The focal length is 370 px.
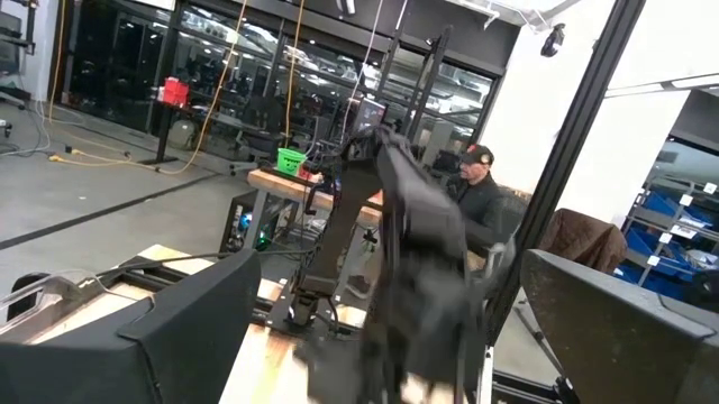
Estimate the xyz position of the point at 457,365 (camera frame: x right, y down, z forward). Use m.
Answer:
(0.071, 0.118, 0.268)

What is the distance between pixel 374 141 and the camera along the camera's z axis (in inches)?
19.60

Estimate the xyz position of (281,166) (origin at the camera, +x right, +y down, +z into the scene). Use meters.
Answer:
(-0.457, -0.221, 2.074)

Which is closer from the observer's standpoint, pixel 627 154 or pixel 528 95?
pixel 627 154

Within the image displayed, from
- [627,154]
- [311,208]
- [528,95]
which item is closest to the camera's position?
[311,208]

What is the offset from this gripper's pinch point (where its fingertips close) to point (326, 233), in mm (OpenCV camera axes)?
(-72, 31, 532)

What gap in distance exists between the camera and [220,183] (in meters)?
4.23

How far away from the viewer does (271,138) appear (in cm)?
417.6

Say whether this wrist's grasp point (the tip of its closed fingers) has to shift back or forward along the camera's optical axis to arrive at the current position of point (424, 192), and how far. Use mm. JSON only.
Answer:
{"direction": "forward", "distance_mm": 242}

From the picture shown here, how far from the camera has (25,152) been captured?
328.3 centimetres

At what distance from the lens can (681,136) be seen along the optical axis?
3.81m

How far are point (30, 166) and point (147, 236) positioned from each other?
1456mm

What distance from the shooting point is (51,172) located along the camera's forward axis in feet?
10.05

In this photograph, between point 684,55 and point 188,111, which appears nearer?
point 684,55

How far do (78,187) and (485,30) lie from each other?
14.484 feet

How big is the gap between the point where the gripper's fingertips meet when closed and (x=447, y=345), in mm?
184

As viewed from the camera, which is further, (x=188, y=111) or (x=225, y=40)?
(x=225, y=40)

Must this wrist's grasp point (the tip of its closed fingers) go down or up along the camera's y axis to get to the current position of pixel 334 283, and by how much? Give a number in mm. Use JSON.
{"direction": "down", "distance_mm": 129}

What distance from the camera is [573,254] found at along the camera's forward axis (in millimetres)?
2845

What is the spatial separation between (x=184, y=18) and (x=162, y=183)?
6.907ft

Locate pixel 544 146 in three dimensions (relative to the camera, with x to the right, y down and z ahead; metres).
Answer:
(2.020, -0.654, 4.006)

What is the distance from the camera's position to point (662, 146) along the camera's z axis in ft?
11.72

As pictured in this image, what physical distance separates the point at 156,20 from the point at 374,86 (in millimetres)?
2725

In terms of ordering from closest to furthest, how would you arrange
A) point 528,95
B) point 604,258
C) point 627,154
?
1. point 604,258
2. point 627,154
3. point 528,95

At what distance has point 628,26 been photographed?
59.5cm

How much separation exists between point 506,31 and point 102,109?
5051 millimetres

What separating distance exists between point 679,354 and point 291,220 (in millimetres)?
2990
